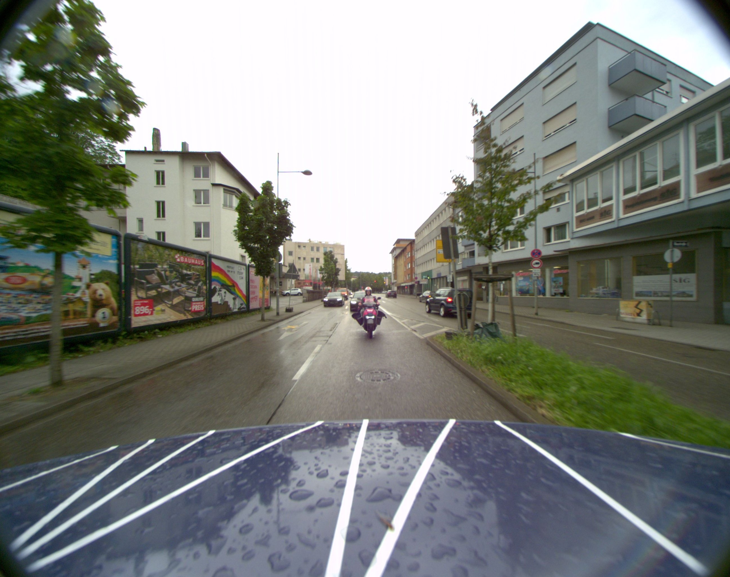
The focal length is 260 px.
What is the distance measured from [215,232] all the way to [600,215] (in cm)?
3706

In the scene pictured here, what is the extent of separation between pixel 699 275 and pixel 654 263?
359cm

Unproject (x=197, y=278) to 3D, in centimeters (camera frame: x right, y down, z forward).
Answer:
(-682, -53, 1037)

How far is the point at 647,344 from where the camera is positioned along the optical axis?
8.35 m

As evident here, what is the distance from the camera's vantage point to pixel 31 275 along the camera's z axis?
519 centimetres

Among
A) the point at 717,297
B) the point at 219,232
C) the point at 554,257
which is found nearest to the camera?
the point at 717,297

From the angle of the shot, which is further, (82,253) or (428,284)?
(428,284)

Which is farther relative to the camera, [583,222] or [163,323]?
[583,222]

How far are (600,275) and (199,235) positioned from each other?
43538 mm

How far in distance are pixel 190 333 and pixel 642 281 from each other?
21548 millimetres

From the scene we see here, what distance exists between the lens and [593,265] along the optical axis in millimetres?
16906

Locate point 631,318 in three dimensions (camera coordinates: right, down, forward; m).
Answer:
(12.41, 1.28, 12.02)

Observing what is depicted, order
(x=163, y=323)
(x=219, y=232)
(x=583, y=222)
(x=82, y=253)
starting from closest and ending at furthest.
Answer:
(x=82, y=253) → (x=163, y=323) → (x=583, y=222) → (x=219, y=232)

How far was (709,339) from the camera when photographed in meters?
8.86

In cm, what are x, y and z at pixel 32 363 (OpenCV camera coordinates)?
(-687, 149, 527)

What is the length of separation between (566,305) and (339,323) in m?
16.9

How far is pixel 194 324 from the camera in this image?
10.1 metres

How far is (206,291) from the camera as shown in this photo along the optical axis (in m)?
10.9

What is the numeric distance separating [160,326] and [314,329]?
5320mm

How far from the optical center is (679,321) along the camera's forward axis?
40.1ft

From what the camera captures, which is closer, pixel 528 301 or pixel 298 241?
pixel 528 301

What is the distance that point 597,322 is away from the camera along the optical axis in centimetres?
1306

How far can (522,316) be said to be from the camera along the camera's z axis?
15923 mm
